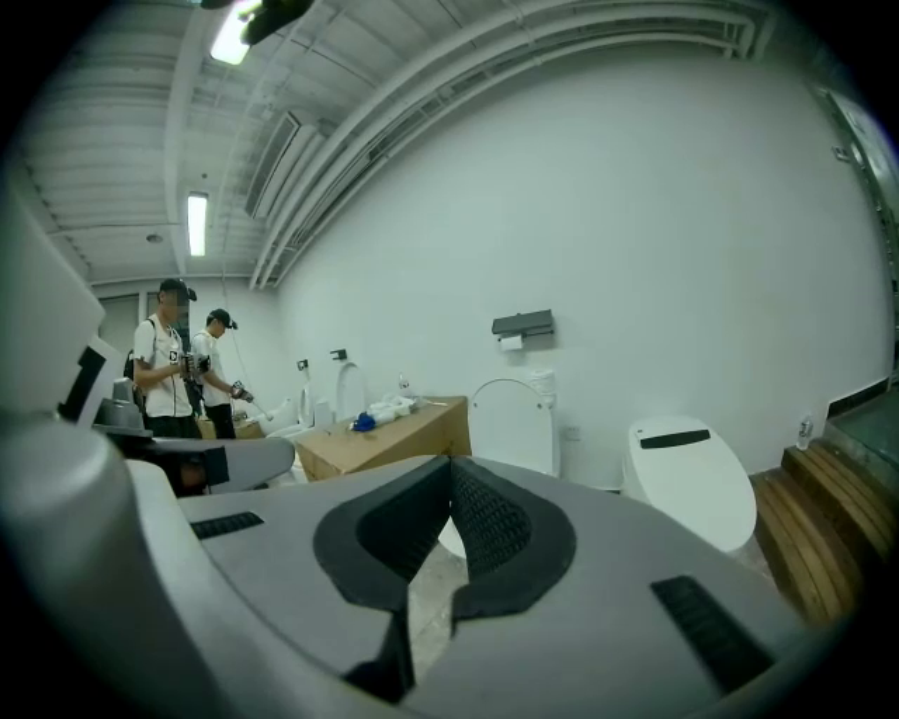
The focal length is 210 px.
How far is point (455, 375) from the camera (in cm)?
129.6
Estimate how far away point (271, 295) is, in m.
3.13
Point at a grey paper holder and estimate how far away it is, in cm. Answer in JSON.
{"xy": [531, 323], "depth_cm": 93.5}
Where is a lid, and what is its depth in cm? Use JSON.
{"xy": [510, 420], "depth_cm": 81.7}
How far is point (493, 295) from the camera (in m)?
1.09
